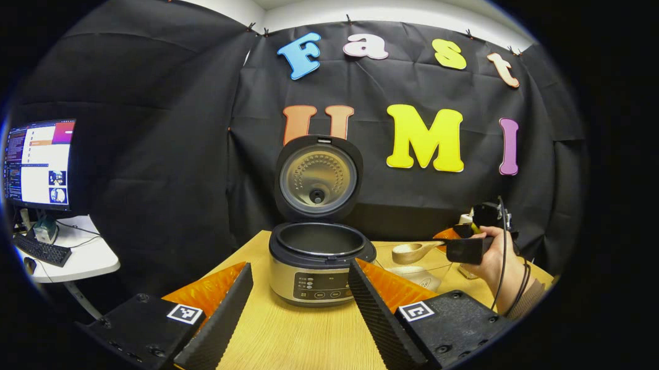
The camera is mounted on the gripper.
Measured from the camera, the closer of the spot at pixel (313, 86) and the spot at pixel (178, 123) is the spot at pixel (178, 123).
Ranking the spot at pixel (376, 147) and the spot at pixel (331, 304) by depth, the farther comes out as the spot at pixel (376, 147).
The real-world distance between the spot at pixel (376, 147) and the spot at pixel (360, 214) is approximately 0.312 m.
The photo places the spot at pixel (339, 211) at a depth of 0.498 m.
